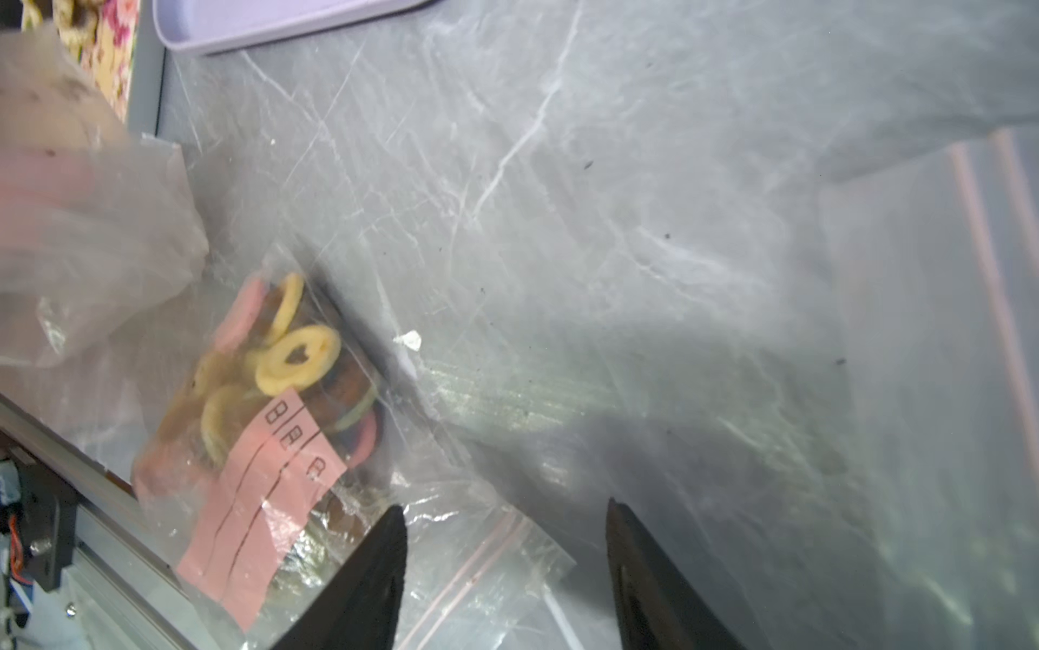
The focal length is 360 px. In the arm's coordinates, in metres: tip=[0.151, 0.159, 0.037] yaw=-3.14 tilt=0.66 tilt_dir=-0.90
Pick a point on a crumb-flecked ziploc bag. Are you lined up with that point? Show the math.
Crumb-flecked ziploc bag: pixel (287, 450)
Spot straight below the gripper: (546, 486)
Gap right in the picture ≈ -0.074 m
Gap up in the picture ≈ 0.011 m
Picture right, in the arm's axes = (cos(yaw), sin(yaw)) = (cos(-3.14), sin(-3.14)) = (-1.000, -0.002)
Picture up, in the arm's axes = (-sin(yaw), cos(yaw)) = (0.002, -1.000)
Move = gap right × picture right + gap up × picture up = -0.074 × (-1.000, -0.002) + 0.011 × (0.002, -1.000) = (0.074, -0.011) m
Target = tip + move = (0.151, 0.159) + (0.074, -0.011) = (0.225, 0.148) m
Distance to move = √(0.074² + (-0.011)²) = 0.075 m
Lined up (within 0.02 m)? 0.075 ≥ 0.02, so no
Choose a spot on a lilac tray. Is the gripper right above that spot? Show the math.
Lilac tray: pixel (196, 25)
Spot straight below the gripper: (546, 486)
Gap right in the picture ≈ -0.215 m
Gap up in the picture ≈ 0.212 m
Picture right, in the arm's axes = (cos(yaw), sin(yaw)) = (cos(-3.14), sin(-3.14)) = (-1.000, -0.002)
Picture up, in the arm's axes = (-sin(yaw), cos(yaw)) = (0.002, -1.000)
Move = gap right × picture right + gap up × picture up = -0.215 × (-1.000, -0.002) + 0.212 × (0.002, -1.000) = (0.215, -0.212) m
Target = tip + move = (0.151, 0.159) + (0.215, -0.212) = (0.366, -0.053) m
Distance to move = √(0.215² + (-0.212)²) = 0.302 m
Lined up (within 0.02 m)? 0.302 ≥ 0.02, so no
